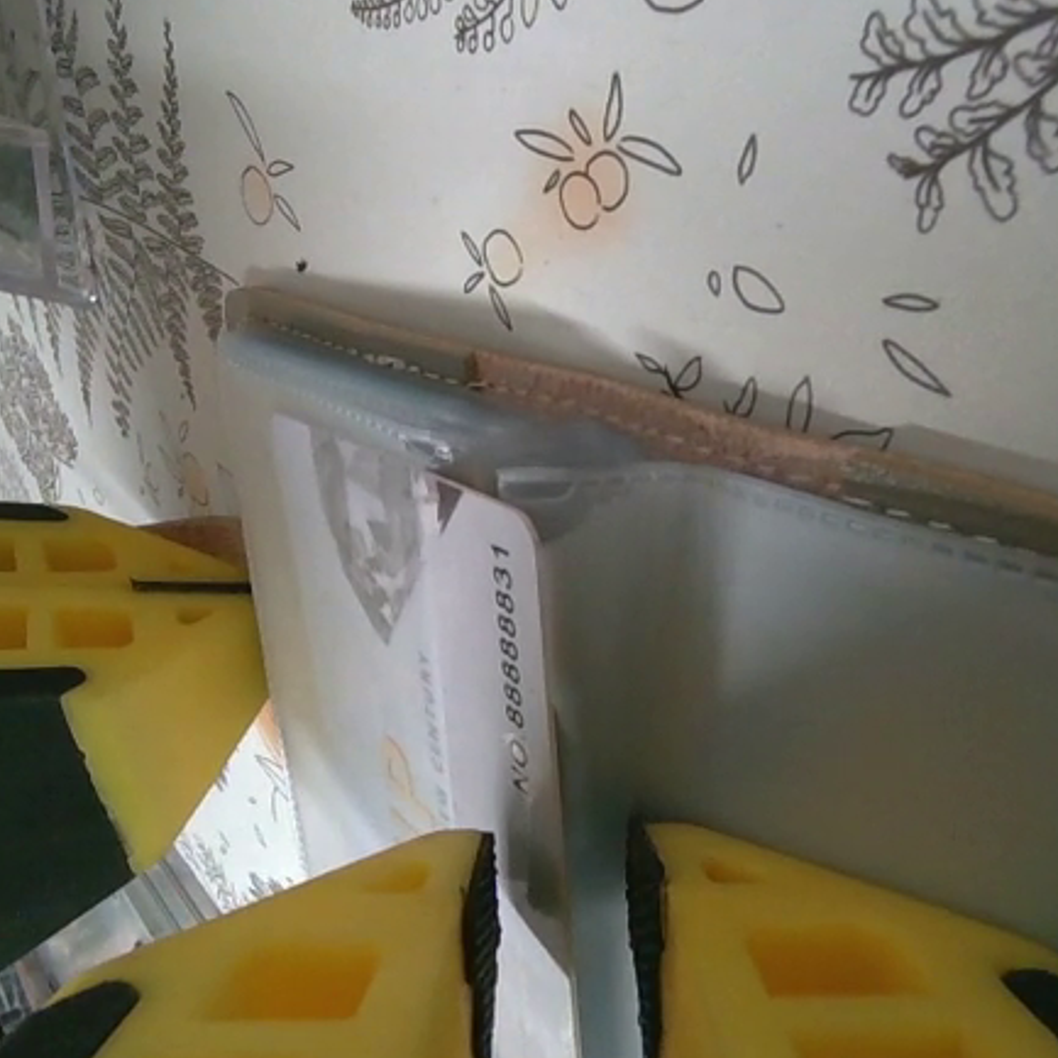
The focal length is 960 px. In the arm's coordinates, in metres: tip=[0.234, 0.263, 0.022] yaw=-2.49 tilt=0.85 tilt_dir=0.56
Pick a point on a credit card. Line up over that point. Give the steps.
Credit card: pixel (463, 682)
Where the gripper would land: (566, 871)
Error right in the image ~ -0.013 m
Error up in the image ~ 0.016 m
Image right, in the arm's axes = (cos(yaw), sin(yaw)) = (cos(-2.49), sin(-2.49)) = (-0.795, -0.606)
Image up, in the arm's axes = (-sin(yaw), cos(yaw)) = (0.606, -0.795)
Move = error right * image right + error up * image up = -0.013 * (-0.795, -0.606) + 0.016 * (0.606, -0.795) = (0.020, -0.005) m
New position = tip + move = (0.234, 0.263) + (0.020, -0.005) = (0.254, 0.258) m
Distance to move = sqrt(0.020**2 + (-0.005)**2) = 0.021 m
Lined up before the move (within 0.02 m)? 0.021 >= 0.02, so no
